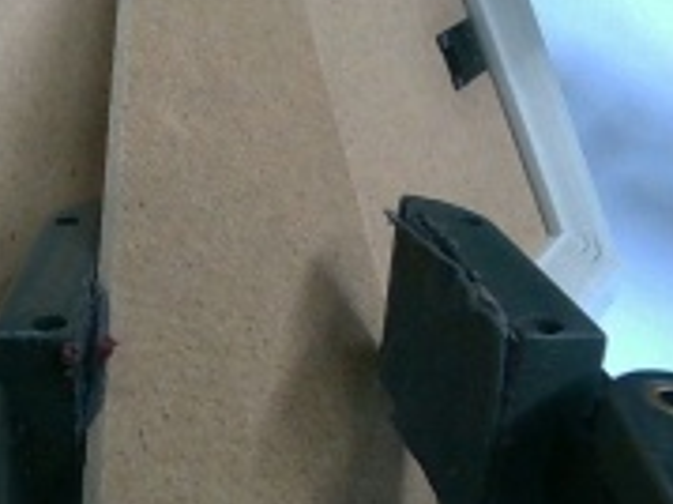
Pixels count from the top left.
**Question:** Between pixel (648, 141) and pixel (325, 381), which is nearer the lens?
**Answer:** pixel (325, 381)

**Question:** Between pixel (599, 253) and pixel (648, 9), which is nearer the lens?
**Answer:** pixel (599, 253)

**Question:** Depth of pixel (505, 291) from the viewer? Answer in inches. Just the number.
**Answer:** 3.3

